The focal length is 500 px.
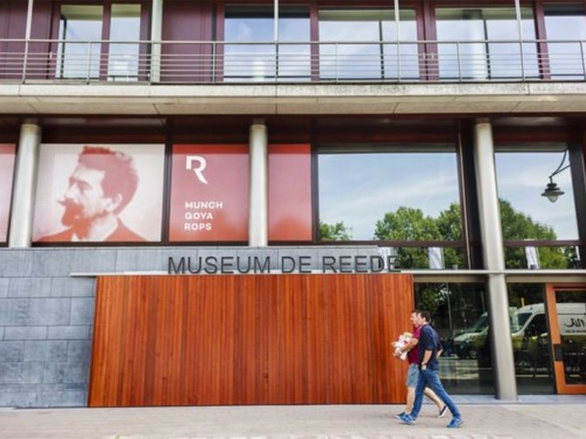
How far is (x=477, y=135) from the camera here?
11.2 metres

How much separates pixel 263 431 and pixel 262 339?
99.6 inches

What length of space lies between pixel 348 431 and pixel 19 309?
6828mm

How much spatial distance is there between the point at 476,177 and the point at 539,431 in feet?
18.6

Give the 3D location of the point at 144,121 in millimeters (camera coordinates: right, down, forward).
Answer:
(-3347, -2203, 11177)

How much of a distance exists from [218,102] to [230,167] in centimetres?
146

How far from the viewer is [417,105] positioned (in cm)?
1079

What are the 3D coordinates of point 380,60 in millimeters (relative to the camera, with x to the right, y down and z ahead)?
(2024, -3678, 11606)

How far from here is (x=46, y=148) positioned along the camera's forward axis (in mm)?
11141

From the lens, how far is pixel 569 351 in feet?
35.5

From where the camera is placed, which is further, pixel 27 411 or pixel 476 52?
pixel 476 52

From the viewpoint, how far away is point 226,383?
9461mm

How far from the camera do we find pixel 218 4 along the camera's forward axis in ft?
39.2

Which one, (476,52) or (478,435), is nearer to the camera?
(478,435)

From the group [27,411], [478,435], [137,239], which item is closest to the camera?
[478,435]

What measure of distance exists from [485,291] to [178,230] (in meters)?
6.70

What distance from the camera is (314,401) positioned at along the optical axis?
9.44 meters

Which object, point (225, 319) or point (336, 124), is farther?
point (336, 124)

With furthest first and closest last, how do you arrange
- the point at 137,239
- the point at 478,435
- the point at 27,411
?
the point at 137,239
the point at 27,411
the point at 478,435

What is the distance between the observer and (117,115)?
11.0 meters

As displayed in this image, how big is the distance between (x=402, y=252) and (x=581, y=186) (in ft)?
14.7

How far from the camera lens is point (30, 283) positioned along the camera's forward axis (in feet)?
32.4

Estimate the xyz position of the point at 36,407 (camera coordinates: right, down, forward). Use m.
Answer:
(-4.84, 3.56, 9.35)
